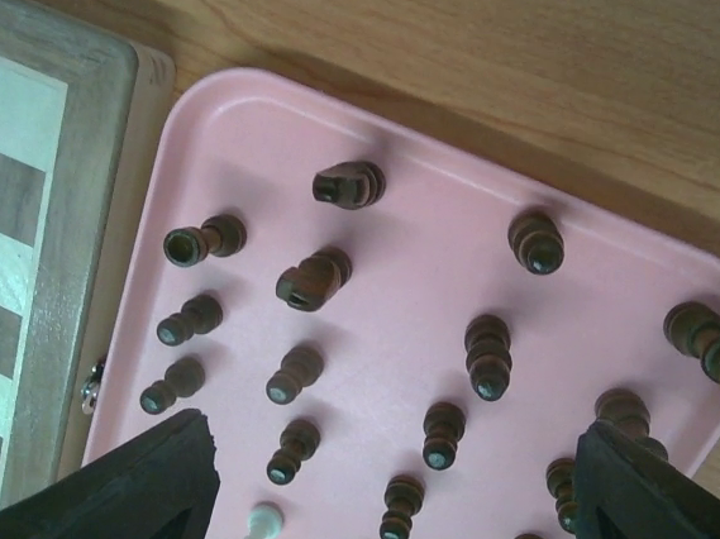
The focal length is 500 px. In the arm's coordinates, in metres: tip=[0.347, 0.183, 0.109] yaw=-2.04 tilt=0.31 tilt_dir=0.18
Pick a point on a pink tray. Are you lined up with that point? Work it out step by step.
Pink tray: at (247, 139)
Spot straight below the gripper: (447, 308)
Offset right in the picture ≈ -0.076 m
Offset up in the picture ≈ 0.061 m
Picture right, in the arm's axes = (cos(yaw), sin(yaw)) = (cos(-2.04), sin(-2.04)) = (-0.452, -0.892)
Picture up, in the arm's axes = (-sin(yaw), cos(yaw)) = (0.892, -0.452)
Move = offset right * picture right + offset up * picture up = -0.076 * (-0.452, -0.892) + 0.061 * (0.892, -0.452) = (0.089, 0.040) m
Goal = tip + move = (0.347, 0.183) + (0.089, 0.040) = (0.436, 0.223) m
Distance to move = sqrt(0.089^2 + 0.040^2) = 0.098 m
Lined up (within 0.02 m)? 0.098 >= 0.02, so no
